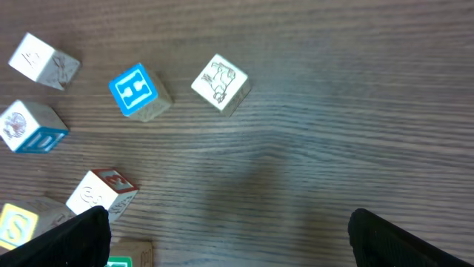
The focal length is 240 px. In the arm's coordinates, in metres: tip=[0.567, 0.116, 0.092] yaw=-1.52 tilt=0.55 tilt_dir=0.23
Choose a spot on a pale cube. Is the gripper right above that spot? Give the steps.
Pale cube: pixel (106, 190)
Going straight down, the gripper lands at: (247, 191)
Gap right in the image ≈ -0.099 m
Gap up in the image ≈ 0.001 m
Image right, in the arm's axes = (cos(yaw), sin(yaw)) = (cos(-1.52), sin(-1.52)) = (0.051, -0.999)
Image up, in the arm's axes = (-sin(yaw), cos(yaw)) = (0.999, 0.051)
Move = gap right · image right + gap up · image up = -0.099 · (0.051, -0.999) + 0.001 · (0.999, 0.051) = (-0.004, 0.099) m
Goal = tip + move = (0.567, 0.116) + (-0.004, 0.099) = (0.563, 0.215) m
Distance to move = √((-0.004)² + 0.099²) = 0.099 m
Lined up (within 0.02 m)? 0.099 ≥ 0.02, so no
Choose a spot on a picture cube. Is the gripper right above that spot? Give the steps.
Picture cube: pixel (48, 66)
Going straight down, the gripper lands at: (247, 191)
Gap right in the image ≈ -0.160 m
Gap up in the image ≈ 0.097 m
Image right, in the arm's axes = (cos(yaw), sin(yaw)) = (cos(-1.52), sin(-1.52)) = (0.051, -0.999)
Image up, in the arm's axes = (-sin(yaw), cos(yaw)) = (0.999, 0.051)
Move = gap right · image right + gap up · image up = -0.160 · (0.051, -0.999) + 0.097 · (0.999, 0.051) = (0.089, 0.165) m
Goal = tip + move = (0.567, 0.116) + (0.089, 0.165) = (0.656, 0.281) m
Distance to move = √(0.089² + 0.165²) = 0.187 m
Lined up (within 0.02 m)? 0.187 ≥ 0.02, so no
